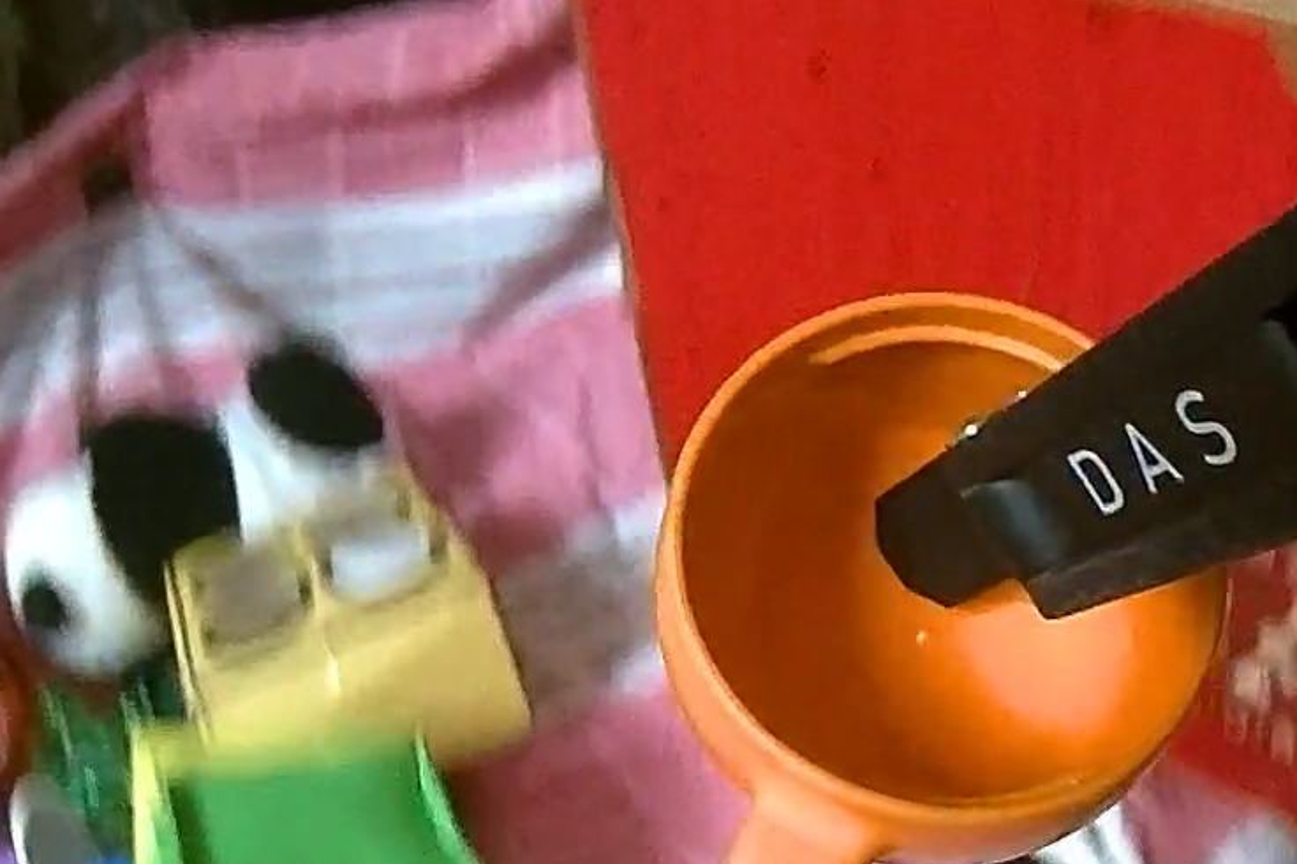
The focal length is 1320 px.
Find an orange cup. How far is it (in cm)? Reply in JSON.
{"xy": [881, 720], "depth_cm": 15.6}
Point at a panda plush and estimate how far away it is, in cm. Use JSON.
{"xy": [147, 491], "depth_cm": 45.6}
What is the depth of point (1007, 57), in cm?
27.6
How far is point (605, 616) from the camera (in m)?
0.491
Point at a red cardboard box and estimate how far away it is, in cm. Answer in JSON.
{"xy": [1019, 29], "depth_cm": 26.8}
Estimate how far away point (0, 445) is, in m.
0.519
